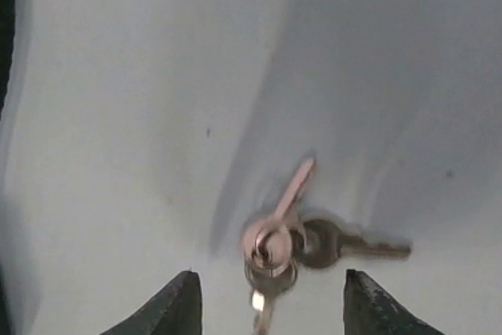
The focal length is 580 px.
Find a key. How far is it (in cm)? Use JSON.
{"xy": [334, 242], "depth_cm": 15.6}
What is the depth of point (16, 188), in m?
0.158
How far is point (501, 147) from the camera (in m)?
0.147
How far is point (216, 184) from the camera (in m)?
0.154
